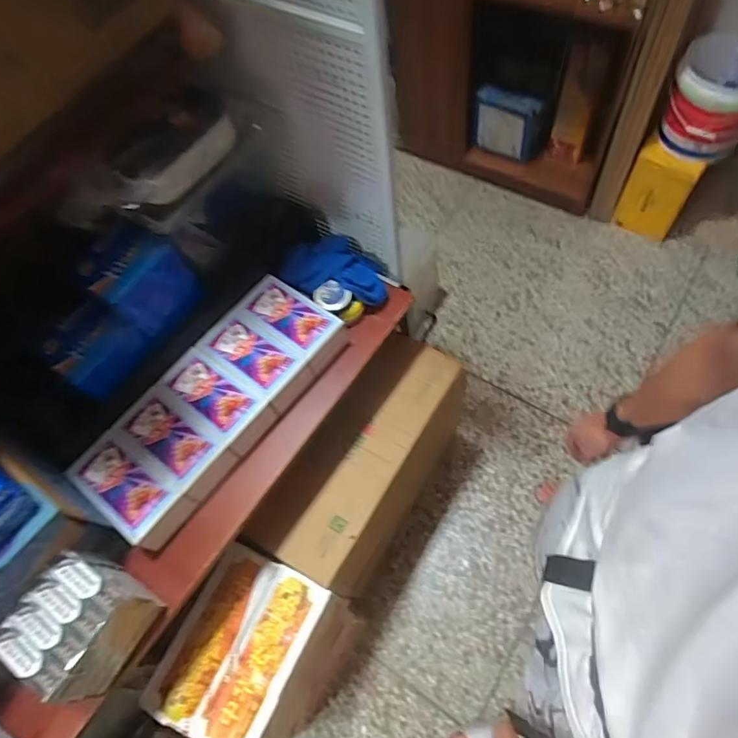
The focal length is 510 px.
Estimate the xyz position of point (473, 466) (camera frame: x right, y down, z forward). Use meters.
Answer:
(0.330, 0.307, 1.597)

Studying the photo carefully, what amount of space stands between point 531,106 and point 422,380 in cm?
156.0

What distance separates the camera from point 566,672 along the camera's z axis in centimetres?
53.4

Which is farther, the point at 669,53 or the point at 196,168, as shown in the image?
the point at 669,53

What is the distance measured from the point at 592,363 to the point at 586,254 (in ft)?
1.895

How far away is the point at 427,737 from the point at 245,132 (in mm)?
1421

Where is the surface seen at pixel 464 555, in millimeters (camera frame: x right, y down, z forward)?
(277, 538, 1459)

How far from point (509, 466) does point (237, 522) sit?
0.956 metres

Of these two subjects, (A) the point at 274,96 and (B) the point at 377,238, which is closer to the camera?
(A) the point at 274,96

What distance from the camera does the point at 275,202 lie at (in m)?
1.048

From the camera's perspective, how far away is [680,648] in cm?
34.5

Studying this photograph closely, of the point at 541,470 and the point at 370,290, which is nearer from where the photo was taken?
the point at 370,290

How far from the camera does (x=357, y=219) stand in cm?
102.5

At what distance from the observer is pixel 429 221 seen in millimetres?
2287

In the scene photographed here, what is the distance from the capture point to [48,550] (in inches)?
28.49

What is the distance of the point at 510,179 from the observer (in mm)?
2289

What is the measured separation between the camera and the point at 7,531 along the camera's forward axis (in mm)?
659

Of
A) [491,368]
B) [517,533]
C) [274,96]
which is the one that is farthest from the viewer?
[491,368]

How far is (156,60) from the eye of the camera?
2.335ft

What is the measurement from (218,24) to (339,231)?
0.421 meters

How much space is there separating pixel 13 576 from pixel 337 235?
0.798m

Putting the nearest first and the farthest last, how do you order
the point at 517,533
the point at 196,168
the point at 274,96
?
the point at 196,168 < the point at 274,96 < the point at 517,533

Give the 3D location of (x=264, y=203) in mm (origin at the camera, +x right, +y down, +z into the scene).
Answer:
(-215, -343, 1054)
